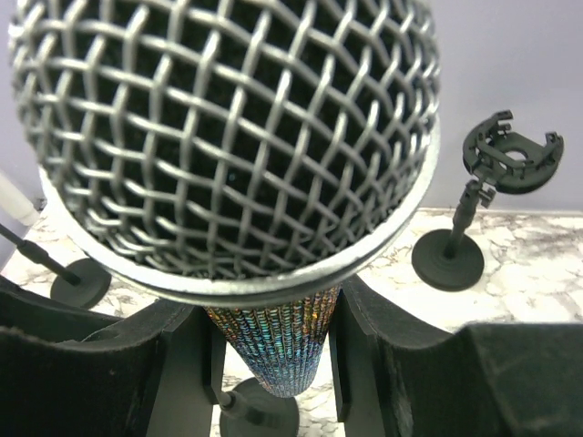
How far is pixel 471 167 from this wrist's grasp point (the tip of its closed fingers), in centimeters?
38.3

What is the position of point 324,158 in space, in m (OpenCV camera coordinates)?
(0.004, -0.009, 0.052)

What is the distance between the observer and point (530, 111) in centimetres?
46.8

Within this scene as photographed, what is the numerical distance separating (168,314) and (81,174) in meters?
0.05

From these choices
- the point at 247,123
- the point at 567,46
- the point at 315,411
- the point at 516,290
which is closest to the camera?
the point at 247,123

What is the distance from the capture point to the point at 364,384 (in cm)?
7.5

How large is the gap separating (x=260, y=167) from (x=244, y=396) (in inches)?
20.42

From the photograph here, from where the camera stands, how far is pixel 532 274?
549 mm

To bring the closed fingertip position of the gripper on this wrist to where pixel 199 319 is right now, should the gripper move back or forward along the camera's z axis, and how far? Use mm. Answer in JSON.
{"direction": "back", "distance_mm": 50}

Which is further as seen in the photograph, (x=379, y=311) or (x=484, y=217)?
(x=484, y=217)

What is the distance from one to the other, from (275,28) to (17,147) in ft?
2.79

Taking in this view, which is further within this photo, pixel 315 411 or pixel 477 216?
pixel 477 216

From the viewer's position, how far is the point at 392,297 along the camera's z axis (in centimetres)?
56.2

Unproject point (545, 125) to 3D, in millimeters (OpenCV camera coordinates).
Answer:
(342, -130, 481)

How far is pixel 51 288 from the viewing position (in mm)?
651

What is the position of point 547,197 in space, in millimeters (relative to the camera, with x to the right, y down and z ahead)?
(422, -39, 589)

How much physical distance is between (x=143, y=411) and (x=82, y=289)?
67.7 cm

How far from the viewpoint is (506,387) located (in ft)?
0.10

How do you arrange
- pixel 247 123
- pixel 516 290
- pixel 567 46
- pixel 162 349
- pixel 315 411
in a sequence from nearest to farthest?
pixel 247 123 < pixel 162 349 < pixel 567 46 < pixel 315 411 < pixel 516 290

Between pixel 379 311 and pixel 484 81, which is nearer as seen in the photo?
pixel 379 311

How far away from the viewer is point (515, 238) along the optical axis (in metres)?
0.59

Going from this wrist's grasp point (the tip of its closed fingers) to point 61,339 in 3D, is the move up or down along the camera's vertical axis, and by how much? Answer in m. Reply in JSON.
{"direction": "down", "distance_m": 0.057}

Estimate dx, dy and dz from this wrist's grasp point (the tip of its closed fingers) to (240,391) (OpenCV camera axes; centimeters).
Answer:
(-7.0, 22.4, 35.6)

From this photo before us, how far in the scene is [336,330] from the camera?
121 millimetres

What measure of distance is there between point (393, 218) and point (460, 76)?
18.10 inches

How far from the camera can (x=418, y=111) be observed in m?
0.06

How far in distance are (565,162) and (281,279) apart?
2.054 feet
